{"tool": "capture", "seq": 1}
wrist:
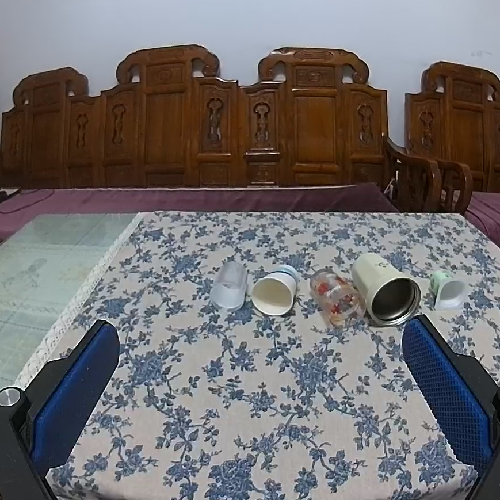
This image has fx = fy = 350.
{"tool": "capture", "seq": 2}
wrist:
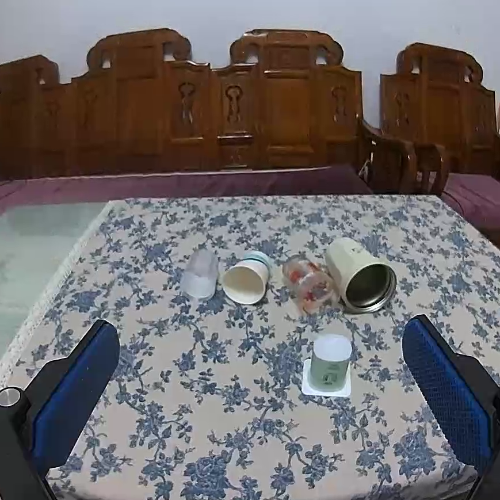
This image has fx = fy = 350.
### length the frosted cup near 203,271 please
About 9.2 cm

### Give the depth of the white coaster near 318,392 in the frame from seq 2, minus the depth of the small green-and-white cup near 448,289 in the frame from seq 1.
-17.8 cm

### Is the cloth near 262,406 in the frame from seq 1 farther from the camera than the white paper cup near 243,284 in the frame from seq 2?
No

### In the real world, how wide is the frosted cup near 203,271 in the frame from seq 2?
About 5.8 cm

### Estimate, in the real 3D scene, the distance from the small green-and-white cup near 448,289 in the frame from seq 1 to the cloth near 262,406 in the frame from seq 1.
About 40.4 cm

